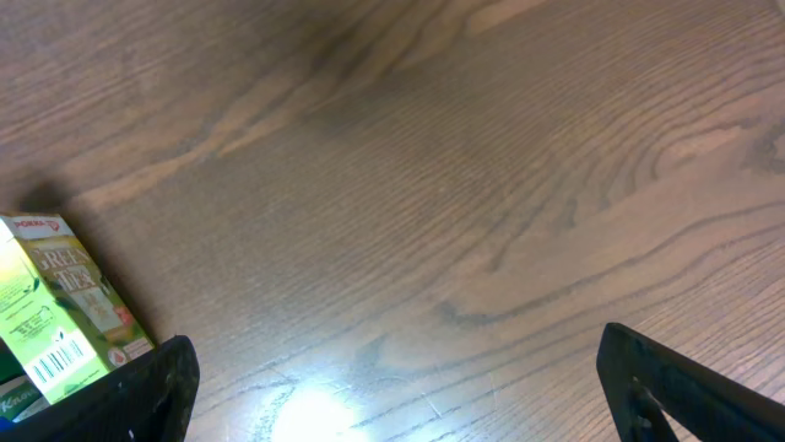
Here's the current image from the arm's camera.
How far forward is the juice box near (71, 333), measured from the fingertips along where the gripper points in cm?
11.3 centimetres
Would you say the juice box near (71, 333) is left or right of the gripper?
left
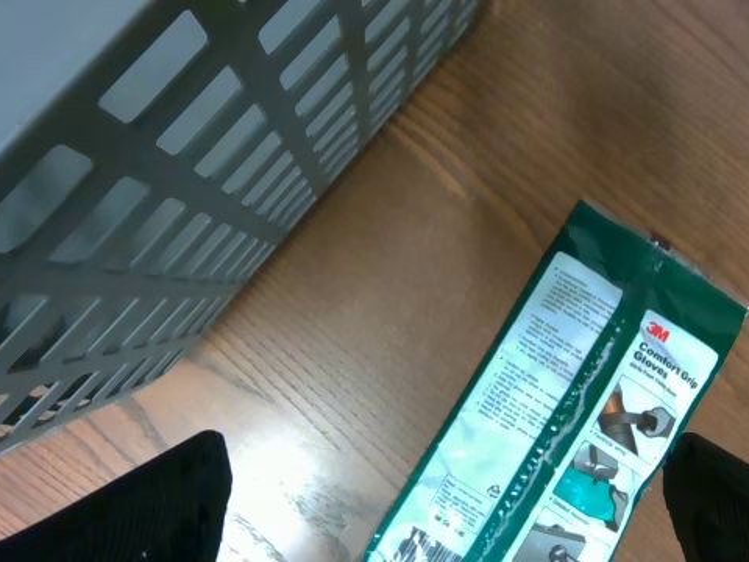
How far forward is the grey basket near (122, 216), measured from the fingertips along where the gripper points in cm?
5.2 centimetres
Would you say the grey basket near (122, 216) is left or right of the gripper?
left
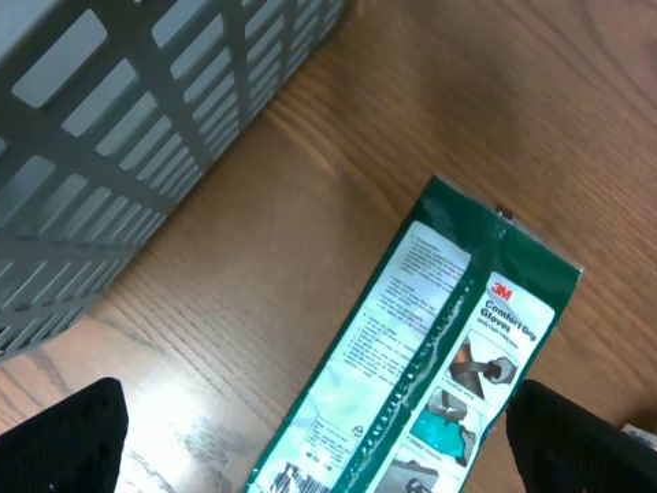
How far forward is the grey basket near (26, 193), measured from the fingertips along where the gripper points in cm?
5.1 centimetres
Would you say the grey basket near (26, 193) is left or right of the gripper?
left
